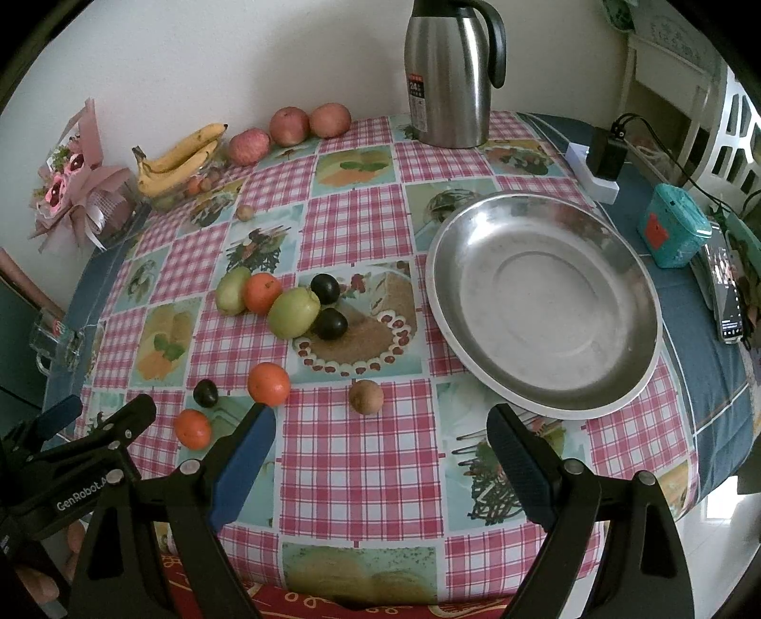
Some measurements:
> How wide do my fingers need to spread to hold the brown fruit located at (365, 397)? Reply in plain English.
I'd say 1.0in.
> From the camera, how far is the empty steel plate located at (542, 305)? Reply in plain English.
I'd estimate 9.5in.
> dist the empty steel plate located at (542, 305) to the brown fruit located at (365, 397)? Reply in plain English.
Roughly 7.1in in a straight line.
